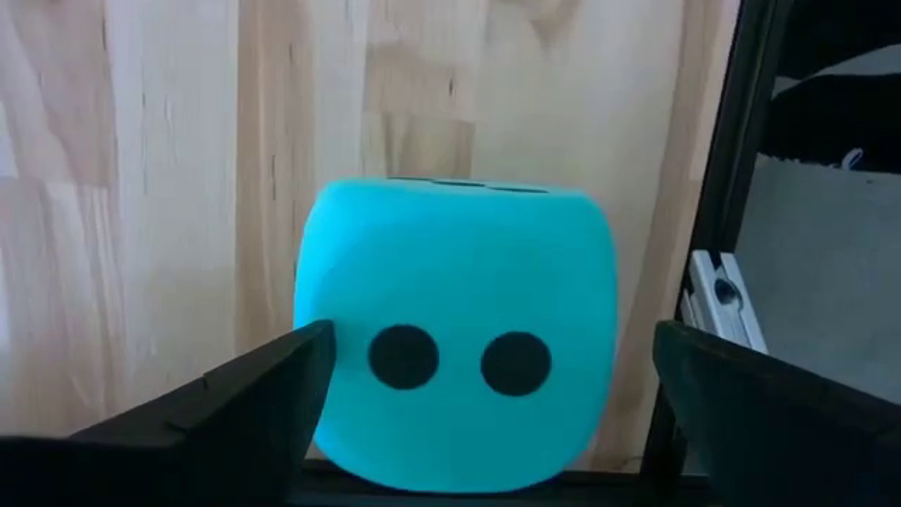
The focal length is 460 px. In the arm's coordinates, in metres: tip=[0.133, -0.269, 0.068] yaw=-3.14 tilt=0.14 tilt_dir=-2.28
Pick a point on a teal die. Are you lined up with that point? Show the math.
Teal die: pixel (458, 268)
Where the gripper would land: (496, 336)
Gap right in the picture ≈ -0.010 m
Gap up in the picture ≈ 0.018 m
Picture right, in the arm's axes = (cos(yaw), sin(yaw)) = (cos(-3.14), sin(-3.14)) = (-1.000, -0.002)
Picture up, in the arm's axes = (-sin(yaw), cos(yaw)) = (0.002, -1.000)
Move = gap right · picture right + gap up · picture up = -0.010 · (-1.000, -0.002) + 0.018 · (0.002, -1.000) = (0.010, -0.018) m
Goal = tip + move = (0.133, -0.269) + (0.010, -0.018) = (0.143, -0.287) m
Distance to move = √(0.010² + (-0.018)²) = 0.021 m
Lined up (within 0.02 m)? 0.021 ≥ 0.02, so no
